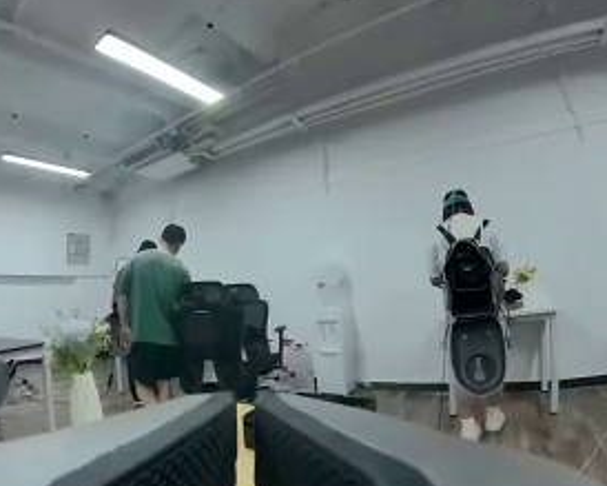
How far does point (393,165) lie from the point of view of this shot? Roughly is fine.
11 feet.
Depth of point (315,109) from the viewer? Roughly is fine.
10 feet.
whats closer to the camera point (284,207) or point (36,56)
Point (36,56).
Taking depth into account, what's the distance between point (393,165) and point (9,21)? Roughly is fine.
13 feet.
ok so point (9,21) and point (278,185), which one is further away from the camera in this shot
Point (278,185).
Please estimate how far point (315,109) lies from point (160,156). Roughly is fine.
7 feet.
Point (160,156): less than 6.4 feet from camera?
No.
Next, the distance between point (284,207) and point (36,56). Roughly is fine.
10 feet.
